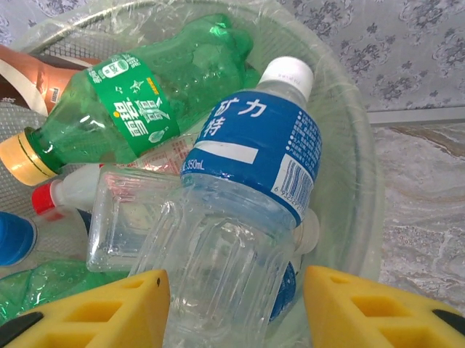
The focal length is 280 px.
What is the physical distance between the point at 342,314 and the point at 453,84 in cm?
47.3

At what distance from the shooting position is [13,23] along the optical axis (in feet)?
1.141

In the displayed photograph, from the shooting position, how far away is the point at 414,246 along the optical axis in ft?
1.176

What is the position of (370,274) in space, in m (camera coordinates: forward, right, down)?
(0.105, 0.051, 0.038)

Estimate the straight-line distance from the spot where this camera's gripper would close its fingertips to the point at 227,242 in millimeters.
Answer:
27

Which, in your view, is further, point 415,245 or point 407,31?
point 415,245

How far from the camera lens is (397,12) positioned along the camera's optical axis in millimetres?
309

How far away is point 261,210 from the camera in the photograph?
0.117 m

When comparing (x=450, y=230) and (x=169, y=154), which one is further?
(x=450, y=230)

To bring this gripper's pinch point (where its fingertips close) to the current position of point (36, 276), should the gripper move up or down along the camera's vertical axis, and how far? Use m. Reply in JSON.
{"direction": "down", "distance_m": 0.018}

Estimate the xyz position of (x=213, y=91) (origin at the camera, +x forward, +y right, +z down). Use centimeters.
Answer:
(17.0, -1.2, -5.0)

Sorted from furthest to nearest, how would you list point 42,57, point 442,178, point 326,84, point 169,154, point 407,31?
1. point 442,178
2. point 407,31
3. point 42,57
4. point 169,154
5. point 326,84

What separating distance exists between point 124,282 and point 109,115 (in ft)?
0.333

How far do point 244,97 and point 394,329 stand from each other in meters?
0.104

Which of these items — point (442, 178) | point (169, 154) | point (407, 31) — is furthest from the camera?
point (442, 178)

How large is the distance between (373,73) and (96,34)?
13.79 inches

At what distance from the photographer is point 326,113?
0.160m

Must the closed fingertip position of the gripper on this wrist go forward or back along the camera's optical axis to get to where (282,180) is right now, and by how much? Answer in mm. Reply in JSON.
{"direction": "forward", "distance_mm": 21}

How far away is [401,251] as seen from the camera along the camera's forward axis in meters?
0.359

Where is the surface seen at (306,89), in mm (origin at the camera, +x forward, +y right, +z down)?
(155, 40, -47)

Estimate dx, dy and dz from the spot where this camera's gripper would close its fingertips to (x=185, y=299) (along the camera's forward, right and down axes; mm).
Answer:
(23, -21, 17)

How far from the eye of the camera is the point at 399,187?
1.286 feet

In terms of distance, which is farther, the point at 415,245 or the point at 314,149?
the point at 415,245

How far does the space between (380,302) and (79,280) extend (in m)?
0.154

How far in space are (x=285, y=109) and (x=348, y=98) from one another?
3.6cm

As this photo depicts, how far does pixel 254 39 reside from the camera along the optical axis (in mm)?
189

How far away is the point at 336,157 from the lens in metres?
0.145
